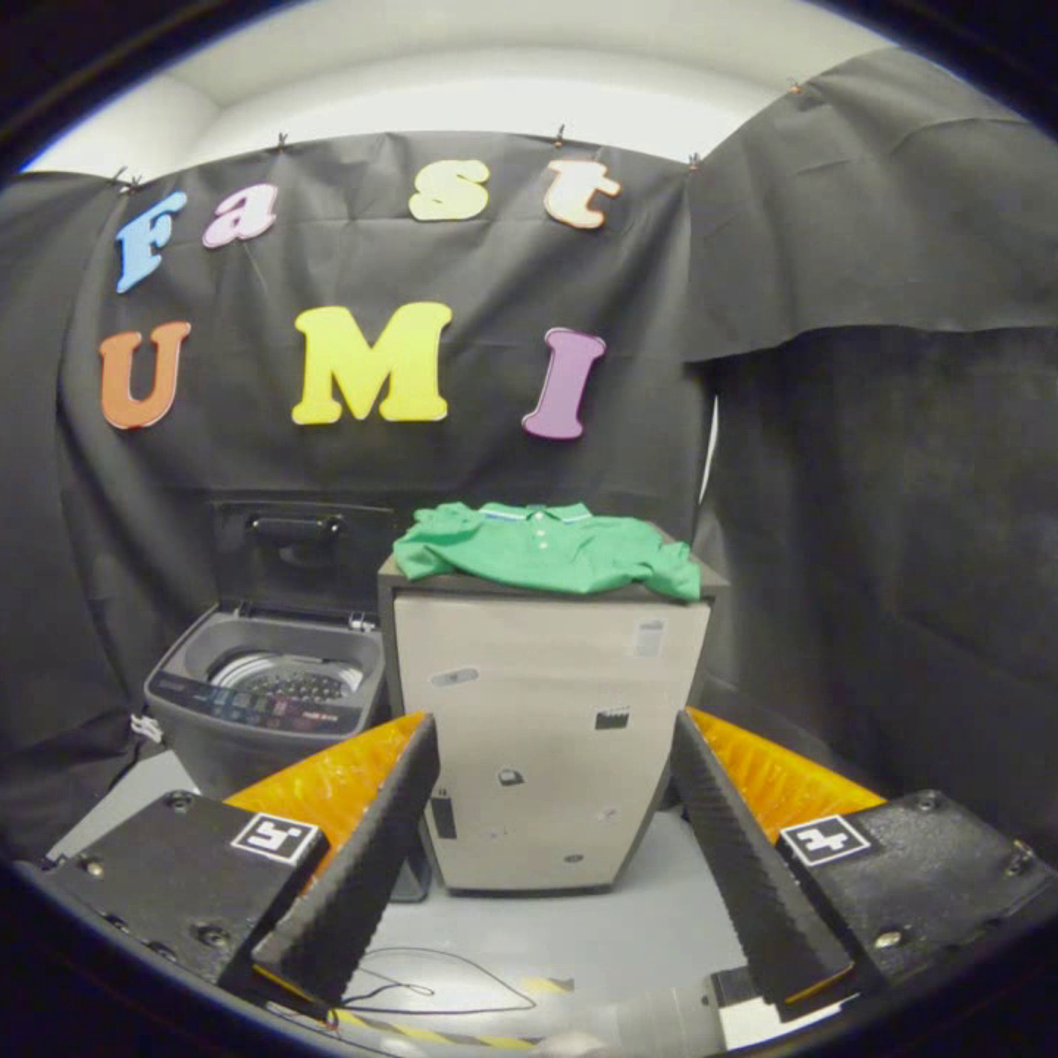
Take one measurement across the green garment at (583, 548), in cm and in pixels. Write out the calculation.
Real size ≈ 33.5 cm
Opposite edges: (400, 538), (689, 555)
Size in pixels = √((689 - 400)² + (555 - 538)²) = 289 px
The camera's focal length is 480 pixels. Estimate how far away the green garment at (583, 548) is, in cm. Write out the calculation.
Distance = focal length × real size / size in pixels = 480 × 33.5 / 289 = 55.6 cm
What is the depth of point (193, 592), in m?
1.038
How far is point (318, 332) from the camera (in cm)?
87.0
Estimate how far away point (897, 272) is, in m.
0.382
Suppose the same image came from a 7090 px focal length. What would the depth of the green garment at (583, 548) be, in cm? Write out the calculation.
Distance = focal length × real size / size in pixels = 7090 × 33.5 / 289 = 821.9 cm
